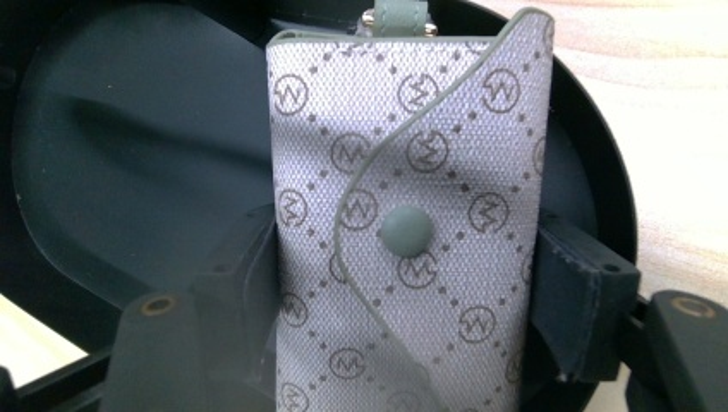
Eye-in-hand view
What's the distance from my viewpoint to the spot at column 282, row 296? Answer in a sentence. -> Judging by eye, the spot at column 282, row 296 is 3.3 inches from the camera.
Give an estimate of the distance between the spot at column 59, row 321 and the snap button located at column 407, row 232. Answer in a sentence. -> The 3D distance between the spot at column 59, row 321 and the snap button located at column 407, row 232 comes to 6.6 inches.
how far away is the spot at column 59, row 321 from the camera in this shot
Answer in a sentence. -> The camera sees the spot at column 59, row 321 at a depth of 6.2 inches.
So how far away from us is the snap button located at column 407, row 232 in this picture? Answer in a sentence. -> The estimated depth of the snap button located at column 407, row 232 from the camera is 3.0 inches.
